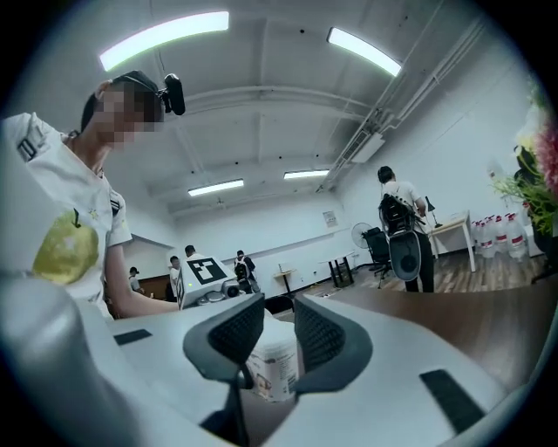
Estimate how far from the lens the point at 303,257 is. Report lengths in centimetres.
382.4 centimetres

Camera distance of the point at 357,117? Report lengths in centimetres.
197.7 centimetres

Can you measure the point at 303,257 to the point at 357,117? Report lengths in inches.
146.4 inches

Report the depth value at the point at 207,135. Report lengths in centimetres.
193.3 centimetres

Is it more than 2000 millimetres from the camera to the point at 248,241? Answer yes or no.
Yes

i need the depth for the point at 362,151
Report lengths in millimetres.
2454 millimetres

